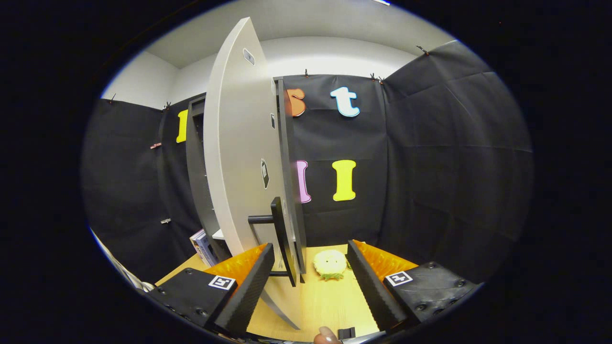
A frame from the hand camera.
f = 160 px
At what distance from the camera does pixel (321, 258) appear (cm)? About 63.2 cm.
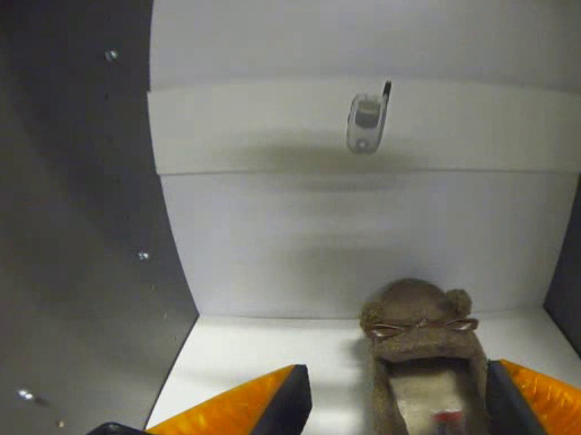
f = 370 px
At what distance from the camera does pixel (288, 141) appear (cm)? About 25.9 cm.
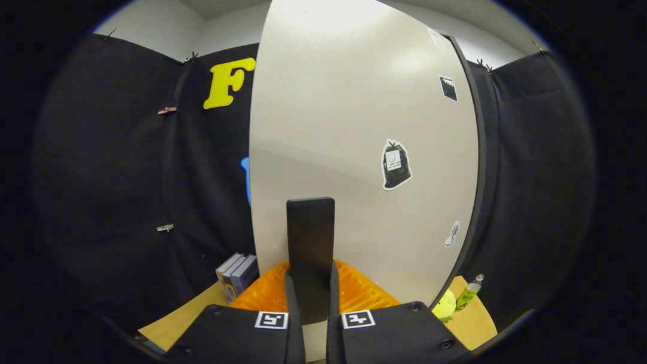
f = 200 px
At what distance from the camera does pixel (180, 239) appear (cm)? About 76.0 cm.
